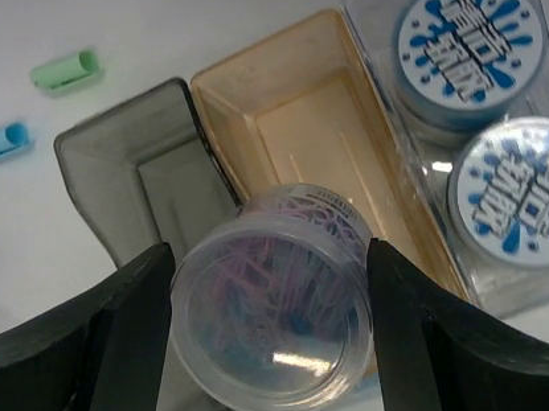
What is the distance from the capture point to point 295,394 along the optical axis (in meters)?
0.15

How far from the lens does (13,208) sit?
354 millimetres

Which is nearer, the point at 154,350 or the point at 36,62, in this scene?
the point at 154,350

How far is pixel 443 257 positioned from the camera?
0.738ft

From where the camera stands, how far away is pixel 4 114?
1.190ft

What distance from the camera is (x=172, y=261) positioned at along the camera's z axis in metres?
0.14

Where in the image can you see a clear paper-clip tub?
(269, 328)

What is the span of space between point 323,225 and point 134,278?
0.06m

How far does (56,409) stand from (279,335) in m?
0.09

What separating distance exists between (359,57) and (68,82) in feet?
0.66

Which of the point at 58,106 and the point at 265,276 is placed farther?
the point at 58,106

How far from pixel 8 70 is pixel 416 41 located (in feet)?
0.94

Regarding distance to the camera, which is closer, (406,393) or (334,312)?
(406,393)

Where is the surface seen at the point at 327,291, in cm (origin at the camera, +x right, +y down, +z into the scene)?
(1.5, 2.4, 15.0)

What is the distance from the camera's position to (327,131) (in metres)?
0.30

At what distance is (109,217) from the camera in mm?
295

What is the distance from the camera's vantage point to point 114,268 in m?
0.33

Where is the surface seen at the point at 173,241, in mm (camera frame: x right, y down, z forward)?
(-61, 22, 322)
